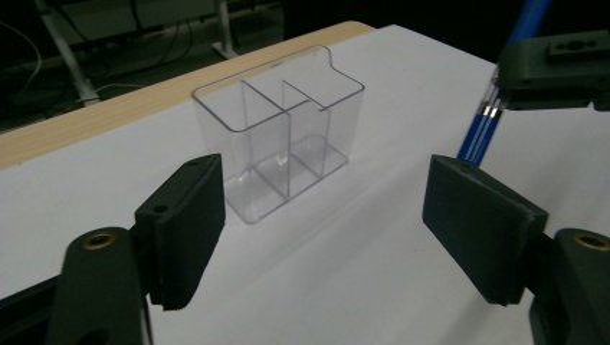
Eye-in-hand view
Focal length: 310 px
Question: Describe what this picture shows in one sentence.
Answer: An open dark gripper faces an empty clear plastic organizer with compartments on a white-topped table, with a blue pen-like object held by another dark gripper part at the right.

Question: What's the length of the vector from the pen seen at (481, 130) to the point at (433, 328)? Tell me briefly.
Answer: Somewhere around 5.5 inches.

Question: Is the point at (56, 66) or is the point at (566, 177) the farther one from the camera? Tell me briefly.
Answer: I'd go with the point at (56, 66).

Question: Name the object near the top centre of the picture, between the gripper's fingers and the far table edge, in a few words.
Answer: clear plastic organizer

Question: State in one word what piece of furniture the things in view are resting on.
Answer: table

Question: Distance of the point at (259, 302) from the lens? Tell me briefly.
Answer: Approximately 8.6 inches.

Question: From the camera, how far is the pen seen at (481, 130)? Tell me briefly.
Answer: Estimated at 6.2 inches.

